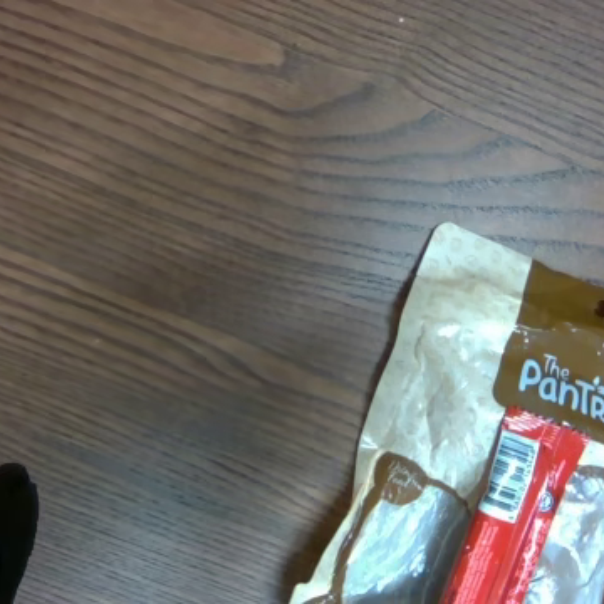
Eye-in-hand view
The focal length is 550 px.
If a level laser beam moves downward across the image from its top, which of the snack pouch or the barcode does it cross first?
the snack pouch

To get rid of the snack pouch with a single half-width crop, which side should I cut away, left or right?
right

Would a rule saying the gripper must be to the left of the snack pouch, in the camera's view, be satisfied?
yes

